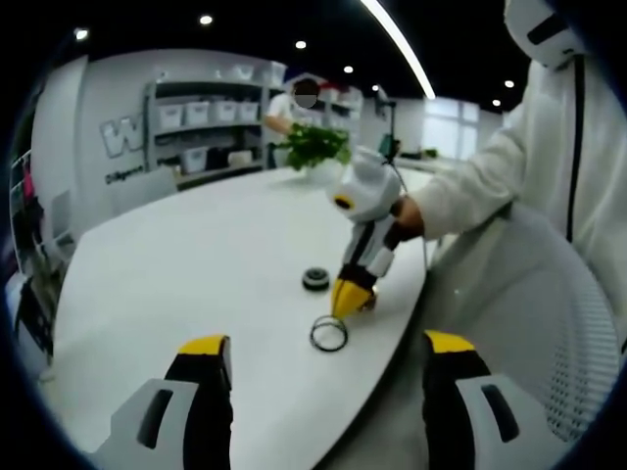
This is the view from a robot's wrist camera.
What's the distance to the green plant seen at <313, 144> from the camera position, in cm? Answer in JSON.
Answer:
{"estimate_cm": 87.2}
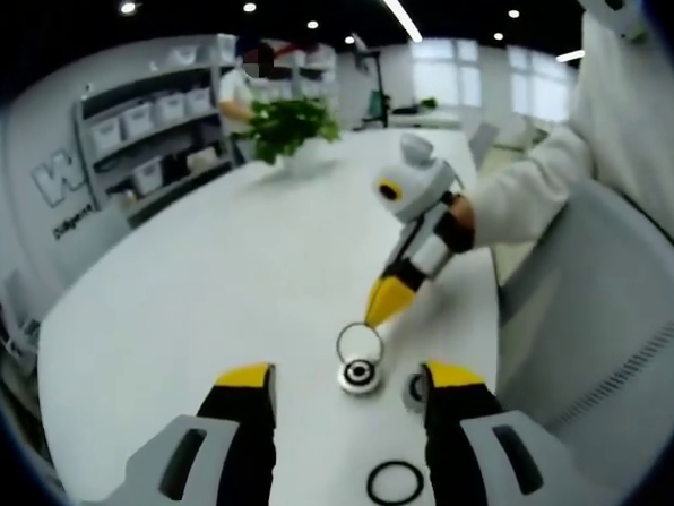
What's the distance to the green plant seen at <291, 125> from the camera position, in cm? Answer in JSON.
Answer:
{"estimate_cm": 69.4}
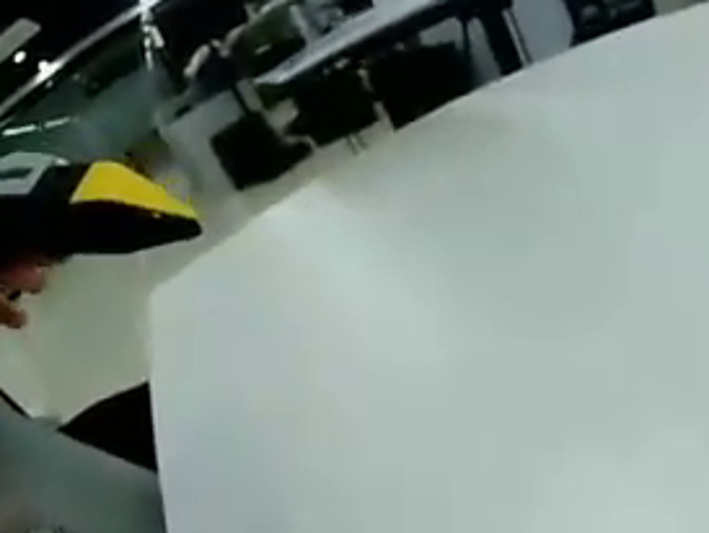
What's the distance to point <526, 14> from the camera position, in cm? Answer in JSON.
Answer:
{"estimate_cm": 183.3}
